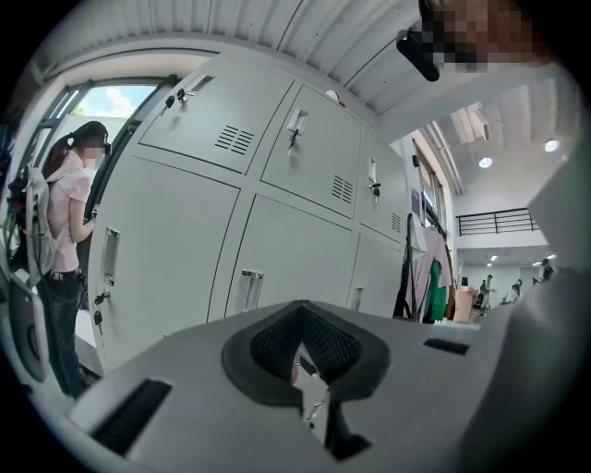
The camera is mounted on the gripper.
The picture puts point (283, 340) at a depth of 3.1 in.
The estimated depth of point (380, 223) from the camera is 16.7 in.
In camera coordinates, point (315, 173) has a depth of 12.8 in.
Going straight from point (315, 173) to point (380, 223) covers 11.0 in.
